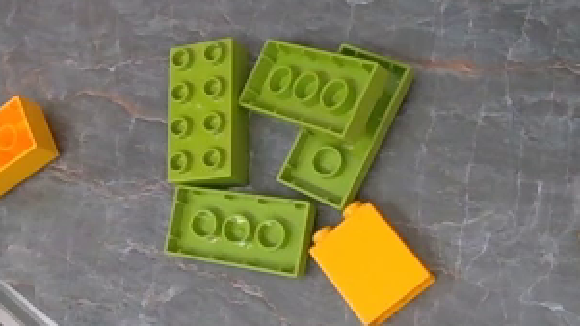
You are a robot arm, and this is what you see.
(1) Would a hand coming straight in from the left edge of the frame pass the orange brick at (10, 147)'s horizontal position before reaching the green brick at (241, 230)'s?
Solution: yes
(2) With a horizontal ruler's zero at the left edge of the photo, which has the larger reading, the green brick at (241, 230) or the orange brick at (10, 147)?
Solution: the green brick
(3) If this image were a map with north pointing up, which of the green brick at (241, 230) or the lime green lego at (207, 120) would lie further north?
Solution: the lime green lego
